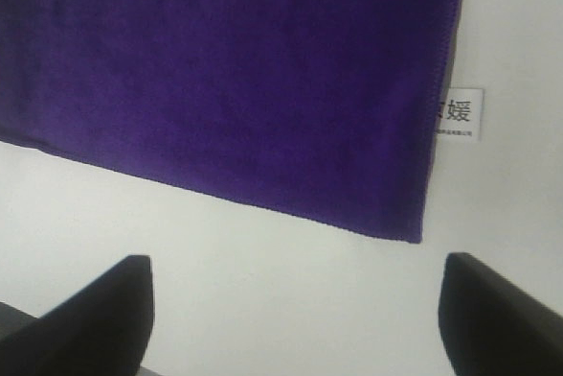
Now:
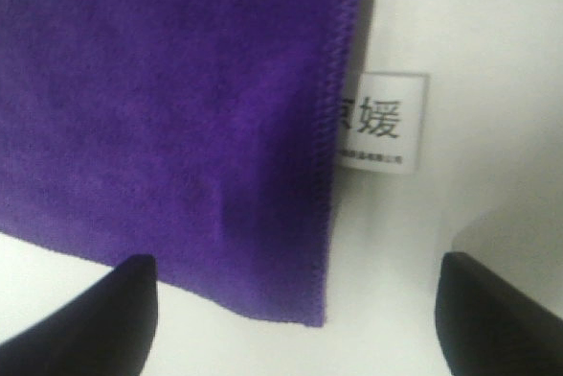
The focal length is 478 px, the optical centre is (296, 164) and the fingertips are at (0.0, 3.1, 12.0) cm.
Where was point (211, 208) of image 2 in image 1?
[354, 168]
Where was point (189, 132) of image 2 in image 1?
[345, 122]
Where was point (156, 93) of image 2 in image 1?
[328, 100]
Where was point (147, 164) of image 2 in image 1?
[316, 141]
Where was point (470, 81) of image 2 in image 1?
[505, 91]
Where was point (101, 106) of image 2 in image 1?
[295, 110]
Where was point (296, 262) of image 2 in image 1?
[407, 199]
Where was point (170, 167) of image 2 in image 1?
[331, 143]
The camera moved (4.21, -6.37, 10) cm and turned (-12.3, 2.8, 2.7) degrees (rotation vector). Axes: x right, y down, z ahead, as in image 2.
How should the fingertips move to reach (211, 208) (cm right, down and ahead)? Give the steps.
Same point in image 1: (354, 168)
Lens distortion: small
Corrected for the turn = (354, 168) rotated by (12.3, -2.8, -2.7) degrees = (329, 62)
Parallax in y = 62 - 208 = -146 px
Pixels from centre = 62 - 164 = -102 px
Depth = (focal length * move down - pixels from centre * move ahead) / parallax = (478 * (-6.37) - (-102) * 10) / (-146) = (-3044.86 - (-1020)) / (-146) = -2024.86 / (-146) = 13.9 cm
Right of the camera = (x - centre x) * depth / focal length = (211 - 296) * 13.9 / 478 = -2.5 cm
Down from the camera = (y - centre y) * depth / focal length = (208 - 164) * 13.9 / 478 = 1.3 cm
From the fingertips = (right, down, depth) - fingertips = (-2.5, 1.3, 13.9) - (0.0, 3.1, 12.0) = (-2.5, -1.8, 1.9) cm
Would the fingertips close on that exact spot? no
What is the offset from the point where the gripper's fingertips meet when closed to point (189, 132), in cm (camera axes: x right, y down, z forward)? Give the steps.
Same point in image 1: (345, 122)
Lens distortion: small
Corrected for the turn = (345, 122) rotated by (12.3, -2.8, -2.7) degrees = (318, 13)
Parallax in x = 318 - 189 = 129 px
Pixels from centre = 318 - 296 = 22 px
Depth = (focal length * move right - pixels from centre * move ahead) / parallax = (478 * 4.21 - 22 * 10) / 129 = (2012.38 - 220) / 129 = 1792.38 / 129 = 13.9 cm
Right of the camera = (x - centre x) * depth / focal length = (189 - 296) * 13.9 / 478 = -3.1 cm
Down from the camera = (y - centre y) * depth / focal length = (132 - 164) * 13.9 / 478 = -0.9 cm
From the fingertips = (right, down, depth) - fingertips = (-3.1, -0.9, 13.9) - (0.0, 3.1, 12.0) = (-3.1, -4.0, 1.9) cm
Would the fingertips close on that exact spot? no
